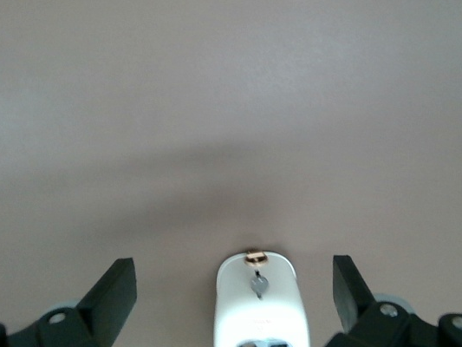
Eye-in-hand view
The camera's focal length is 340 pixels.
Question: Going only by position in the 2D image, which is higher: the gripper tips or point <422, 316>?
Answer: the gripper tips

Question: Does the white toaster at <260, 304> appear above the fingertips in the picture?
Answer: no

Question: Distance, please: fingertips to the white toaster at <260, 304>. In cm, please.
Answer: 32.5

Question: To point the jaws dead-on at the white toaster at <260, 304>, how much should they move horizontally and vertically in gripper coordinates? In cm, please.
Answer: right: 1.8, down: 19.1

